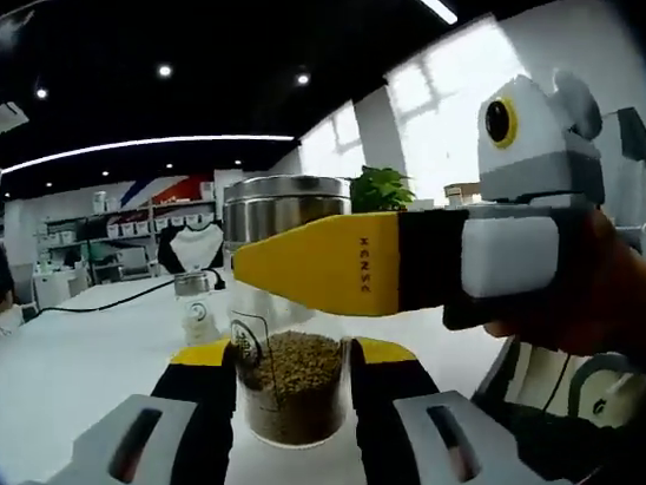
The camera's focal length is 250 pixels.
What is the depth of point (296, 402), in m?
0.083
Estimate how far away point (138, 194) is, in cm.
466.5
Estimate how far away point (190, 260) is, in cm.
121.2
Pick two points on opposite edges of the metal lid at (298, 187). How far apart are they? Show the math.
Physical size ≈ 4.6 cm
Edges: (225, 191), (348, 185)
Apparent size = √((348 − 225)² + (191 − 185)²) = 123 px
